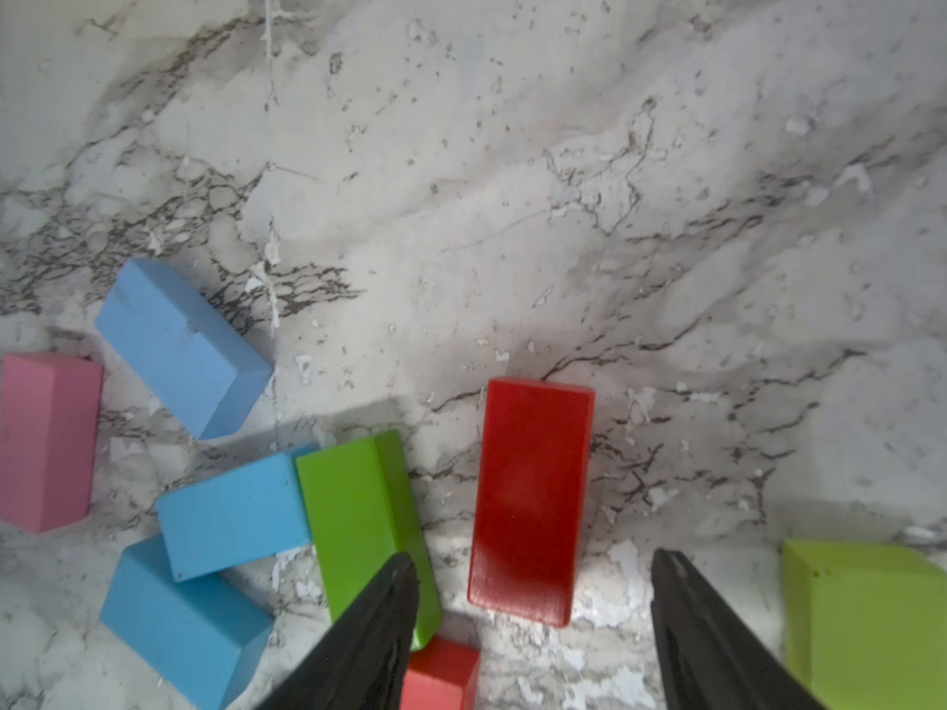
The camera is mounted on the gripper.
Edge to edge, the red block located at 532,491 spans 1.2 inches.
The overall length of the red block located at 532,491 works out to 2.4 inches.
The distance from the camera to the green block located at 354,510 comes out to 4.7 inches.
